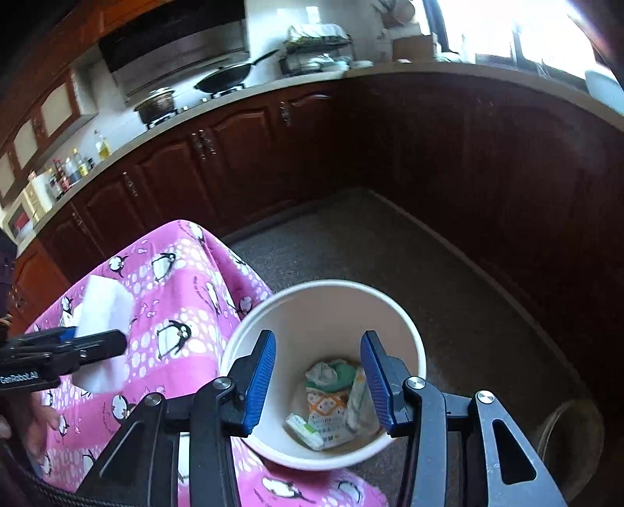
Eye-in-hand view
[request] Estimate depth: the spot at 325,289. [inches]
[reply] about 14.7 inches
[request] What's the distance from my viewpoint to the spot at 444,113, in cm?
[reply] about 59.8 centimeters
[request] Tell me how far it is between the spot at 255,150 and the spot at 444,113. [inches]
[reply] about 34.8 inches
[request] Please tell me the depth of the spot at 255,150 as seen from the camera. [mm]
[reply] about 1066 millimeters
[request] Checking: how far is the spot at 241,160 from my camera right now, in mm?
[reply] about 1071 millimeters
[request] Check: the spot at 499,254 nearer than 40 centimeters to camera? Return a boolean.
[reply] false
